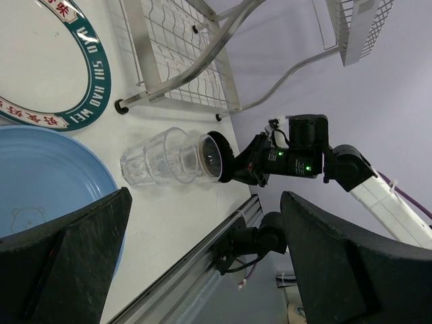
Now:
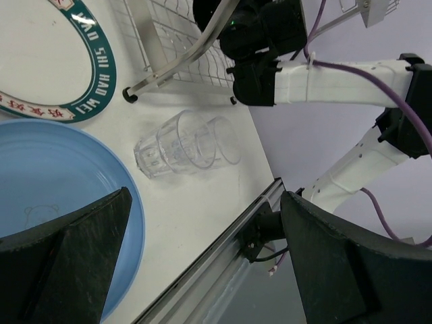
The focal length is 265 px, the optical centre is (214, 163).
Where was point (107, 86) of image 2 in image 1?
[101, 97]
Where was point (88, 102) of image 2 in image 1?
[82, 112]
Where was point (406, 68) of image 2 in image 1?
moved
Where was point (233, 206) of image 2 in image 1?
[209, 219]
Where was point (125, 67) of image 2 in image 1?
[119, 79]
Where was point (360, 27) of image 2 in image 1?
[340, 63]
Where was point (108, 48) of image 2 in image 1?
[105, 61]
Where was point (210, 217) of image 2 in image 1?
[187, 228]
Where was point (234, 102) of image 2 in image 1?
[219, 119]
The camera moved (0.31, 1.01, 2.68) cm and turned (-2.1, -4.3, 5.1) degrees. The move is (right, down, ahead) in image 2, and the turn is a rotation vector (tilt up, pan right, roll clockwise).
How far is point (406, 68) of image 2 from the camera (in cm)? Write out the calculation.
In image 1: it moved, so can't triangulate
Estimated depth ≈ 33.9 cm
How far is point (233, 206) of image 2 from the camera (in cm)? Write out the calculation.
In image 1: (209, 219)
Lens distortion: small
With the camera's turn undone = (209, 219) rotated by (2.1, 4.3, -5.1) degrees = (233, 208)
Shift in y = 208 - 206 = 2 px, too small to triangulate
Estimated depth ≈ 56.5 cm
